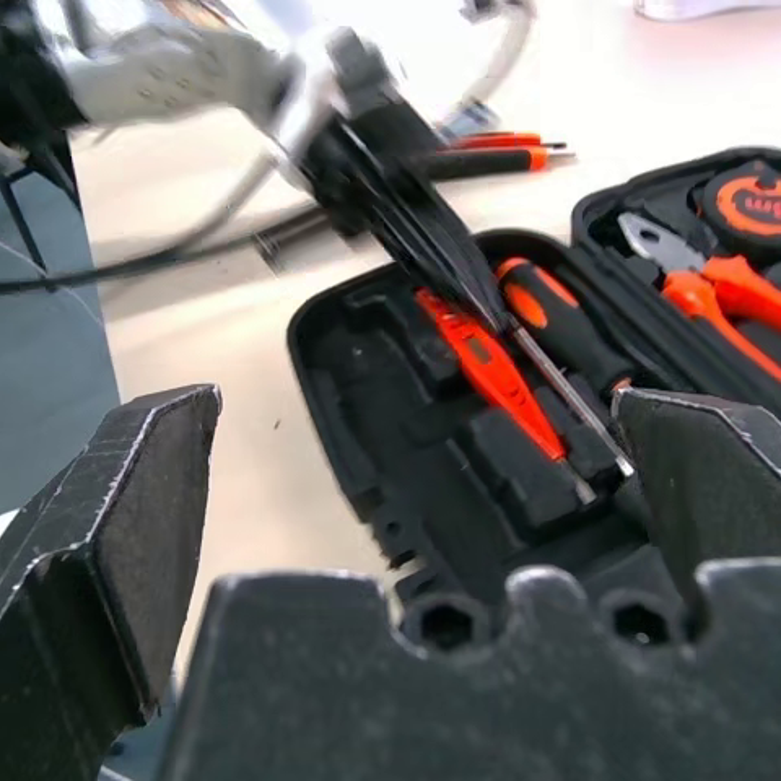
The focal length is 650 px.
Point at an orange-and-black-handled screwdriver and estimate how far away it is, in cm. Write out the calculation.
Position in the image: (544, 305)
Opposite edges: (541, 343), (582, 309)
Apparent size = sqrt((582 - 541)^2 + (343 - 309)^2) = 53 px
Physical size: about 2.3 cm
Depth = focal length * physical size / apparent size = 650 * 2.3 / 53 = 28.2 cm
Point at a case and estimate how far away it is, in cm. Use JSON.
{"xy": [466, 505], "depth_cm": 24.5}
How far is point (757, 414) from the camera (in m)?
0.075
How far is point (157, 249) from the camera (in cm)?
37.5
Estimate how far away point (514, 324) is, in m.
0.282
